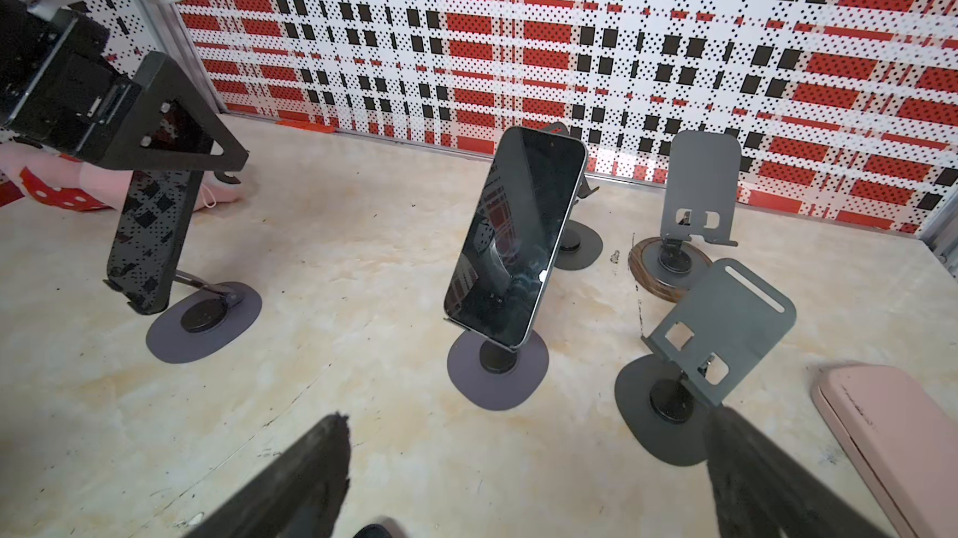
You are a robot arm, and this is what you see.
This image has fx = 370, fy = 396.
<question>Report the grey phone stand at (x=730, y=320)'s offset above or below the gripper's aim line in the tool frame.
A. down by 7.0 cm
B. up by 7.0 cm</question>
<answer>A</answer>
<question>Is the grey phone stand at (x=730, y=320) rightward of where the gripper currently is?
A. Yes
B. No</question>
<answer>A</answer>
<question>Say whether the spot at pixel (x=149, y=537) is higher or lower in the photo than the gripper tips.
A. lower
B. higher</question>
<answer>A</answer>
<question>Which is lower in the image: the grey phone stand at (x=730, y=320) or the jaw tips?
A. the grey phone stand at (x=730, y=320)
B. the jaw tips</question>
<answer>B</answer>
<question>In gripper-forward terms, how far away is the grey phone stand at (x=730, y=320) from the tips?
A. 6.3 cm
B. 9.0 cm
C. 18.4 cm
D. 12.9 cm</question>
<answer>D</answer>
